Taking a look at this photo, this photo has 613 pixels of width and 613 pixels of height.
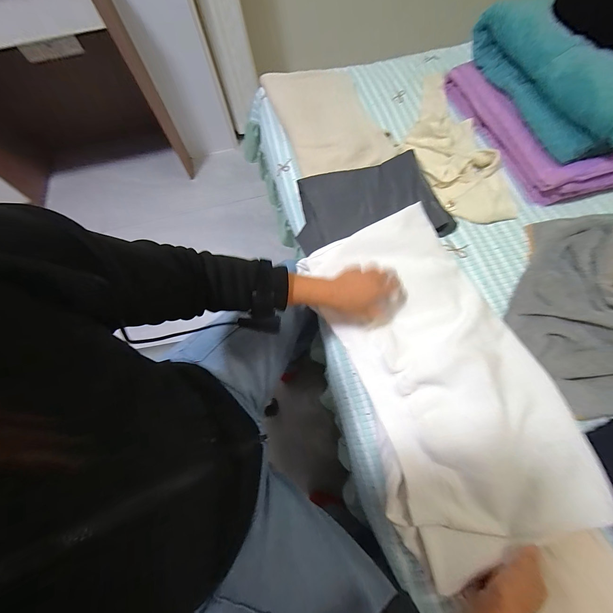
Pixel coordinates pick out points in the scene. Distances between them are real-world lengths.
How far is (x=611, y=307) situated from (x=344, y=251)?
1.786 feet

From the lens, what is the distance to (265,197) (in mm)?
1352

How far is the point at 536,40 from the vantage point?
0.66 metres

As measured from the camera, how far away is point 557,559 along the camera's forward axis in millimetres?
377

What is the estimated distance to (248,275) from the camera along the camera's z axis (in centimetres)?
42.1

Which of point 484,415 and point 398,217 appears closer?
point 484,415

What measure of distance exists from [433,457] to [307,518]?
0.24 metres

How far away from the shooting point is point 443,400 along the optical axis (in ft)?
1.49

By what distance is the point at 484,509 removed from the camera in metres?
0.40

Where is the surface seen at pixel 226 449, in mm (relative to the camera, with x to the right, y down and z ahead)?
(-109, 194, 359)

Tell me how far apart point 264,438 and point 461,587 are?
33.9 centimetres

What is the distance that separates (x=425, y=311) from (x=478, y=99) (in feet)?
2.35

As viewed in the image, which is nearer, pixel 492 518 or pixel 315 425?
pixel 492 518

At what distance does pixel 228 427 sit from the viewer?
38.2 cm

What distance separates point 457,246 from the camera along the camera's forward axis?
2.066 ft

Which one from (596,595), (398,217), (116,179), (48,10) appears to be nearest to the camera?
(596,595)

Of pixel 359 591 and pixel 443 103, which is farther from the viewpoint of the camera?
pixel 443 103

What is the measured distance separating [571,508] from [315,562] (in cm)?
39.4

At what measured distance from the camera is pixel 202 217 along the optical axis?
1.39 meters

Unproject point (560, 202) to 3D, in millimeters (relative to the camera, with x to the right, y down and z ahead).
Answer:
(654, -269, 673)

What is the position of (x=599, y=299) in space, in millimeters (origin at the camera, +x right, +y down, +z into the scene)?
(592, -14, 529)

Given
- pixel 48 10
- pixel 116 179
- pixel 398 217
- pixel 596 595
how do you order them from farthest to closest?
pixel 116 179, pixel 48 10, pixel 398 217, pixel 596 595

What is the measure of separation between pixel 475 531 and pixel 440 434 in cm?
13.5
